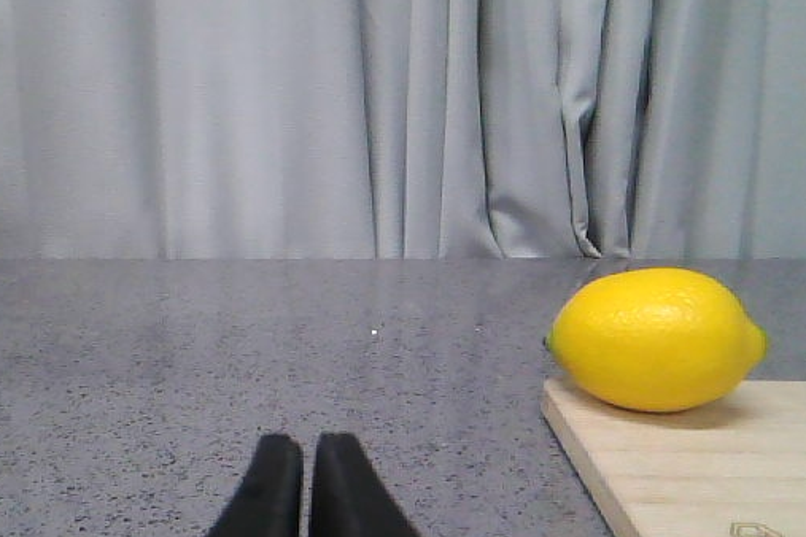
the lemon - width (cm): 7.3
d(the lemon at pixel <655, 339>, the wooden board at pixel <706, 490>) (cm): 6.4
